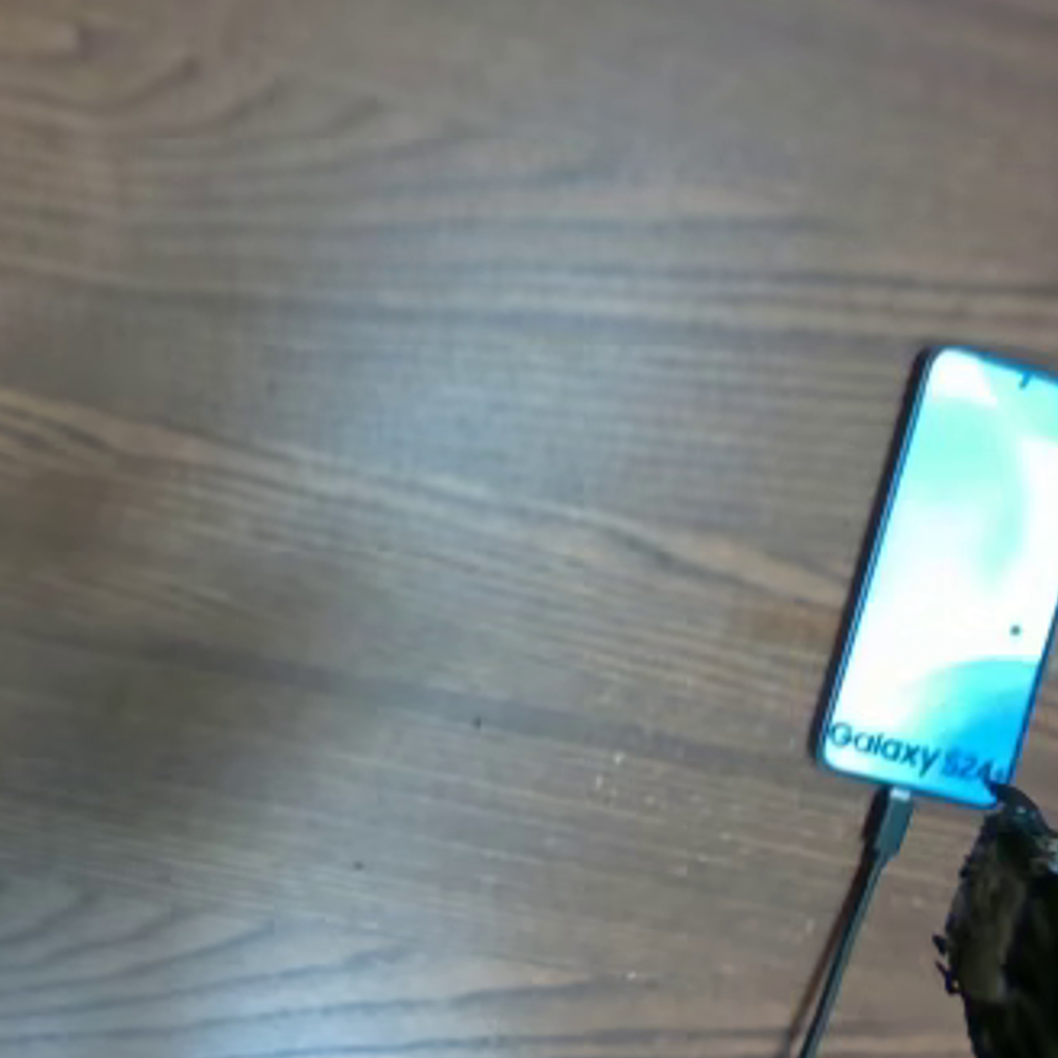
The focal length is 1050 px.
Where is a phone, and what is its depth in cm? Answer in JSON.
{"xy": [1004, 430], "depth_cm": 37.3}
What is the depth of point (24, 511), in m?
0.35
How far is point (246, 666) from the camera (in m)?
0.36
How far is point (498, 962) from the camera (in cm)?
37.2
